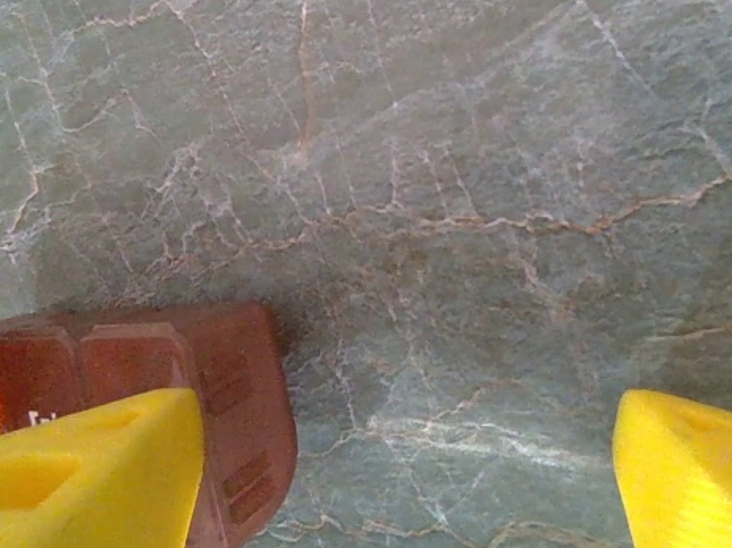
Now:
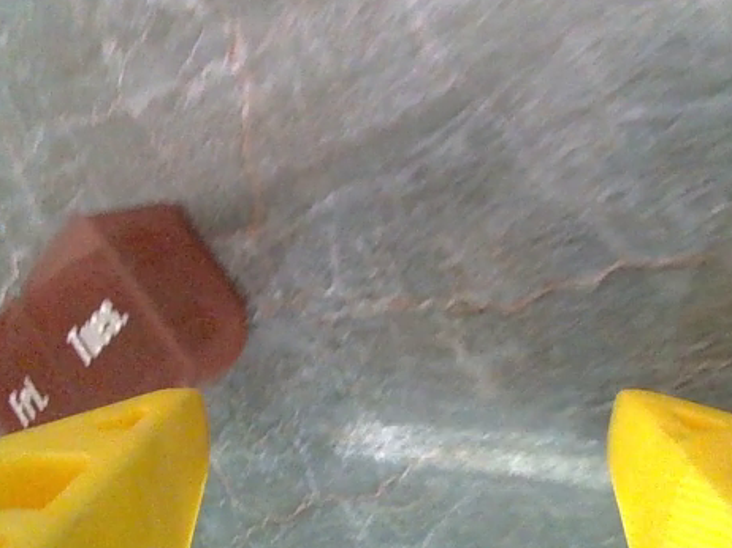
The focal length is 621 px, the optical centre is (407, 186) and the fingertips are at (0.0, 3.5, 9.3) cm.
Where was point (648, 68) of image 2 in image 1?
out of view
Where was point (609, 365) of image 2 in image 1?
[702, 289]
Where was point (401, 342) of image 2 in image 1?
[465, 264]
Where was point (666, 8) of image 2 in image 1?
out of view
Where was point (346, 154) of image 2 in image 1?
[417, 57]
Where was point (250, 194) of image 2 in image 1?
[305, 101]
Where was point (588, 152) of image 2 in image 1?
[696, 54]
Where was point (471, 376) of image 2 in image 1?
[542, 301]
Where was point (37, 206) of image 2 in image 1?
[62, 116]
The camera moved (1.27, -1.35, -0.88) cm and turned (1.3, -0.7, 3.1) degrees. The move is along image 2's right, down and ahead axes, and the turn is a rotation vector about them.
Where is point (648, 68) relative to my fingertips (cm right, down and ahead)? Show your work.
In image 1: out of view, so can't triangulate
Depth by eye ≈ 8.9 cm
Right of the camera = (x − centre x) × depth ÷ focal length = (648 − 407) × 8.9 ÷ 621 = 3.5 cm
Down from the camera = (y − centre y) × depth ÷ focal length = (68 − 186) × 8.9 ÷ 621 = -1.7 cm
From the fingertips = (right, down, depth) − fingertips = (3.5, -1.7, 8.9) − (0.0, 3.5, 9.3) = (3.5, -5.2, -0.4) cm
Would the fingertips close on that exact spot? no
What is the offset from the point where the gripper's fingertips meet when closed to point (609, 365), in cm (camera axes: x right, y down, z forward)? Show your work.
In image 1: (702, 289)
Lens distortion: small
With the camera's turn undone = (702, 289) rotated by (-1.3, 0.7, -3.1) degrees = (718, 288)
Disparity in x = 718 − 609 = 109 px
Pixels from centre = 718 − 407 = 311 px
Depth = (focal length × move right − pixels from centre × move ahead) ÷ disparity = (621 × 1.27 − 311 × (-0.88)) ÷ 109 = (788.67 − (-273.68)) ÷ 109 = 1062.35 ÷ 109 = 9.7 cm
Right of the camera = (x − centre x) × depth ÷ focal length = (609 − 407) × 9.7 ÷ 621 = 3.2 cm
Down from the camera = (y − centre y) × depth ÷ focal length = (365 − 186) × 9.7 ÷ 621 = 2.8 cm
From the fingertips = (right, down, depth) − fingertips = (3.2, 2.8, 9.7) − (0.0, 3.5, 9.3) = (3.2, -0.7, 0.4) cm
Would the fingertips close on that exact spot? maybe
